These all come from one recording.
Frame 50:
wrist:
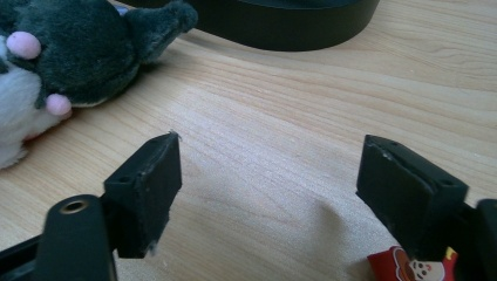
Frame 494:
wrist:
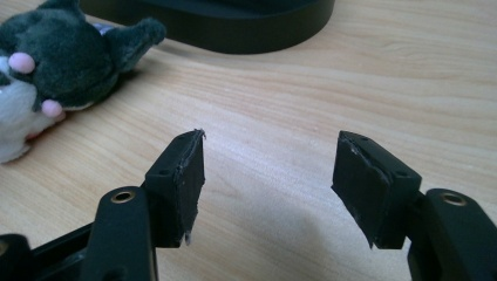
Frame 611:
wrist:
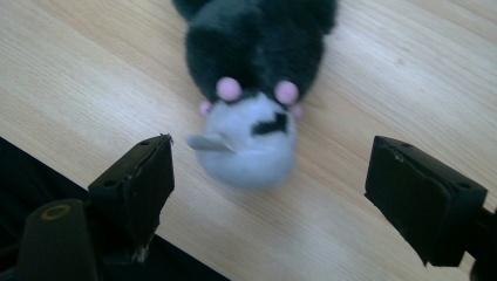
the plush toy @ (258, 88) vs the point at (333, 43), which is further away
The point at (333, 43)
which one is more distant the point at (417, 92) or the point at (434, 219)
The point at (417, 92)
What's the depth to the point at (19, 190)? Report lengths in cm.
18.6 cm
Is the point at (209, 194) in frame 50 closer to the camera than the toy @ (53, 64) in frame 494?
Yep
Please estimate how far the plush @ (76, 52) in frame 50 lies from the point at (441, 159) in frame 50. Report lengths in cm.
18.3 cm
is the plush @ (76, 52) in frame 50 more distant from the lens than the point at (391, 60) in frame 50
Nope
